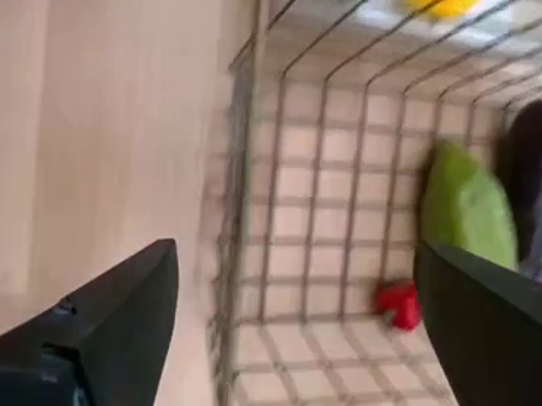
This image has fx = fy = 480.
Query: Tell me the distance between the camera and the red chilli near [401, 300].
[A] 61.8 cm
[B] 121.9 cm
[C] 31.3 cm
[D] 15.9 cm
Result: C
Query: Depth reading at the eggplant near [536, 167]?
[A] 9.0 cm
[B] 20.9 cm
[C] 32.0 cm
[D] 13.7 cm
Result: C
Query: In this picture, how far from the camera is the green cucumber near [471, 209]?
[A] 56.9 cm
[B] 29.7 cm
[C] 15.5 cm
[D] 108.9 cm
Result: B
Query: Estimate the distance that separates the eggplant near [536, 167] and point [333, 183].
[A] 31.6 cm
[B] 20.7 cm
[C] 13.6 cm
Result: C
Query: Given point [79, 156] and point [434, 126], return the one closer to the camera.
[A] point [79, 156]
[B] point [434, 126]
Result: A
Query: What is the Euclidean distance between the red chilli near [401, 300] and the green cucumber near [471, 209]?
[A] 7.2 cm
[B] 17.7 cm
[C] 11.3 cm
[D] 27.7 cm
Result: A
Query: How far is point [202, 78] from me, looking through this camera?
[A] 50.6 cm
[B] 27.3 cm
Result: B
